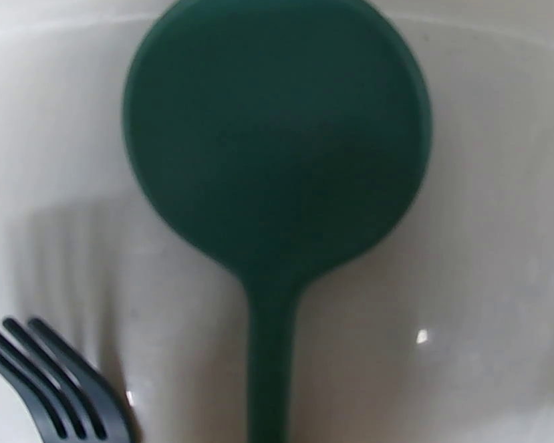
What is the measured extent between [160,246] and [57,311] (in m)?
0.025

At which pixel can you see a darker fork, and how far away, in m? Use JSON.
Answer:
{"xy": [64, 390], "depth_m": 0.075}

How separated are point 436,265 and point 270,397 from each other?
0.036m

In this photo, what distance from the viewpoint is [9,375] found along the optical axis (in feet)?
0.242

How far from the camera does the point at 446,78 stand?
6.5 centimetres

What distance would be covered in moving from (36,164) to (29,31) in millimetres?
24

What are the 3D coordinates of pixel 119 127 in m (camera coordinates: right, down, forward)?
(-0.025, -0.015, 0.067)

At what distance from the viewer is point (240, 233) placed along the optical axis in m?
0.063

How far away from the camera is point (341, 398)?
7.9 cm

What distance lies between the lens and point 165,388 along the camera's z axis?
0.079 metres

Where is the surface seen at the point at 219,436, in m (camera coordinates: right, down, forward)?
(-0.011, 0.043, 0.082)

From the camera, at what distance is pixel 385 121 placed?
0.193 ft

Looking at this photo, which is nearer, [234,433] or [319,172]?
[319,172]

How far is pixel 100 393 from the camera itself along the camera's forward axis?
0.249 ft

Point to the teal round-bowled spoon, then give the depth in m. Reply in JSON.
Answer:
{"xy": [278, 117], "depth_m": 0.059}

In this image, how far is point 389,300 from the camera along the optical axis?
7.4cm

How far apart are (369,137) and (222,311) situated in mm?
37
